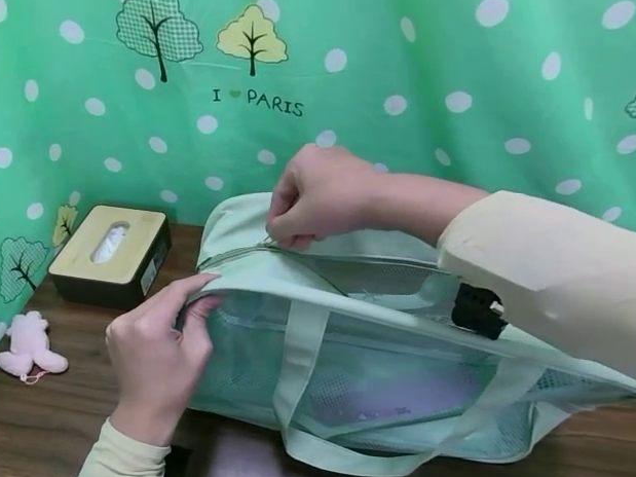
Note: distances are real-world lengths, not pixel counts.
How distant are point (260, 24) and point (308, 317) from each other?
0.360 meters

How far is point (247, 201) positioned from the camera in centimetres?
42.5

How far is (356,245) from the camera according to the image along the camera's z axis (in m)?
0.429

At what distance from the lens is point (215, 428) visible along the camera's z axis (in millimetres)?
504

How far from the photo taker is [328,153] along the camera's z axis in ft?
1.125

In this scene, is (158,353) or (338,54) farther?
(338,54)

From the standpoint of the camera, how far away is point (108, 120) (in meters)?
0.629

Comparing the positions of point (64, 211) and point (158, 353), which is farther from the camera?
point (64, 211)

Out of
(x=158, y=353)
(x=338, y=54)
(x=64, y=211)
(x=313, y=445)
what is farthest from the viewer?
(x=64, y=211)

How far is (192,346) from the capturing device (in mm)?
334

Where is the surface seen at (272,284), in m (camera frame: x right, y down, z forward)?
(-0.033, 0.037, 0.344)

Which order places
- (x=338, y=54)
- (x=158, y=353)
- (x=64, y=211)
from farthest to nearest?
(x=64, y=211) → (x=338, y=54) → (x=158, y=353)

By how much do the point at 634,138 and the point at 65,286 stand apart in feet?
2.369

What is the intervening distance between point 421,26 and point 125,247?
44.6cm

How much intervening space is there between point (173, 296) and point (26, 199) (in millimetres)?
394

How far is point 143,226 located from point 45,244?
0.494 ft

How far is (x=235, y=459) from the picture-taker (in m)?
0.478

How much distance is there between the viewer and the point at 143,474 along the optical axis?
30.5 centimetres

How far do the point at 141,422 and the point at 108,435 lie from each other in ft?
0.100

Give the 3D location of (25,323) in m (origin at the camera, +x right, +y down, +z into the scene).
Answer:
(-0.366, 0.118, 0.552)

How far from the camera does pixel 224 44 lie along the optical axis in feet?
1.777

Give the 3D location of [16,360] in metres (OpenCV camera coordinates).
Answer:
(-0.355, 0.160, 0.515)
